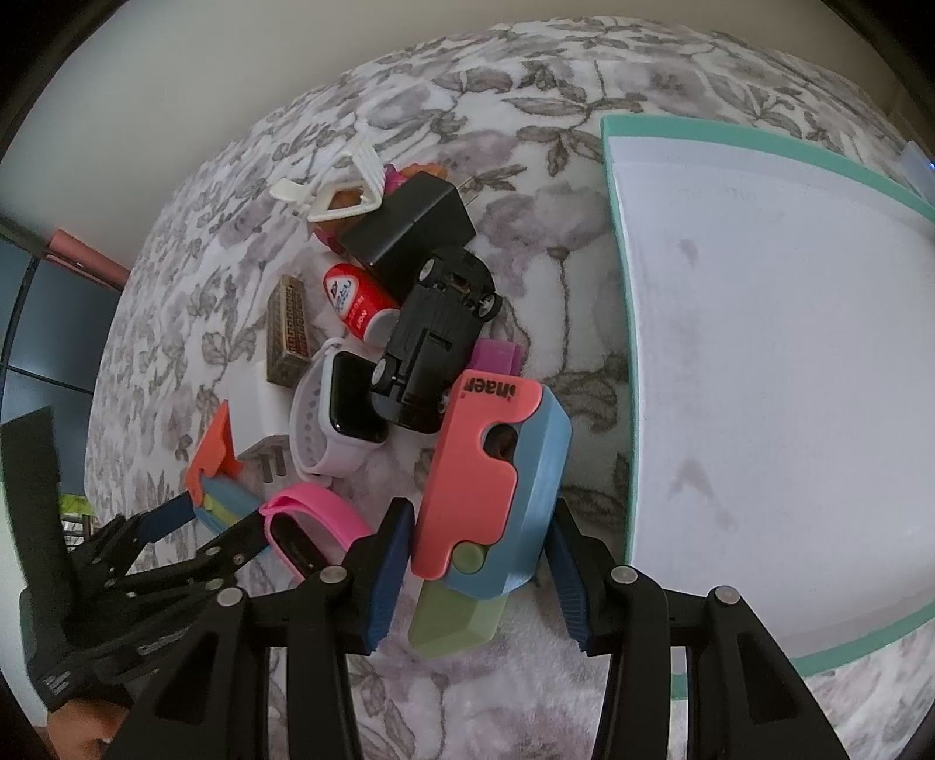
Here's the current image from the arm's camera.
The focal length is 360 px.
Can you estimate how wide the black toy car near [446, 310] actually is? About 3.1 cm.
